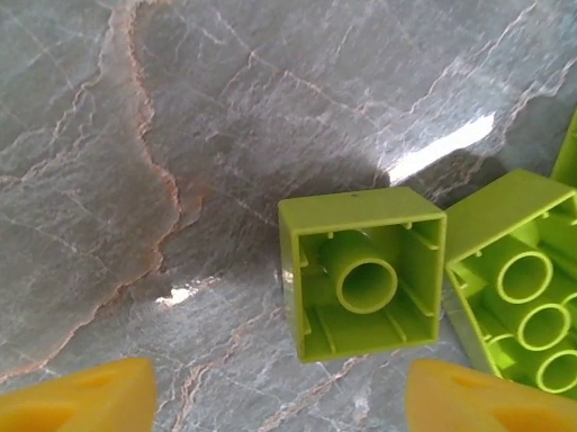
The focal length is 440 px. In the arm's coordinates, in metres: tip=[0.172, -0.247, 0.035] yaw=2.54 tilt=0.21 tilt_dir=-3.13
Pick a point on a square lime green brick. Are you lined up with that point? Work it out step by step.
Square lime green brick: pixel (364, 276)
Where the gripper would land: (263, 314)
Gap right in the image ≈ 0.021 m
Gap up in the image ≈ 0.018 m
Image right, in the arm's axes = (cos(yaw), sin(yaw)) = (cos(2.54), sin(2.54)) = (-0.824, 0.566)
Image up, in the arm's axes = (-sin(yaw), cos(yaw)) = (-0.566, -0.824)
Move = gap right * image right + gap up * image up = 0.021 * (-0.824, 0.566) + 0.018 * (-0.566, -0.824) = (-0.027, -0.003) m
Target = tip + move = (0.172, -0.247) + (-0.027, -0.003) = (0.145, -0.250) m
Length of the move = sqrt((-0.027)^2 + (-0.003)^2) = 0.027 m
Lined up (within 0.02 m)? 0.027 >= 0.02, so no
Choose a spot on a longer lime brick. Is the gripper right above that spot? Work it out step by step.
Longer lime brick: pixel (526, 287)
Where the gripper would land: (263, 314)
Gap right in the image ≈ 0.058 m
Gap up in the image ≈ 0.014 m
Image right, in the arm's axes = (cos(yaw), sin(yaw)) = (cos(2.54), sin(2.54)) = (-0.824, 0.566)
Image up, in the arm's axes = (-sin(yaw), cos(yaw)) = (-0.566, -0.824)
Move = gap right * image right + gap up * image up = 0.058 * (-0.824, 0.566) + 0.014 * (-0.566, -0.824) = (-0.056, 0.021) m
Target = tip + move = (0.172, -0.247) + (-0.056, 0.021) = (0.116, -0.226) m
Length of the move = sqrt((-0.056)^2 + 0.021^2) = 0.060 m
Lined up (within 0.02 m)? 0.060 >= 0.02, so no
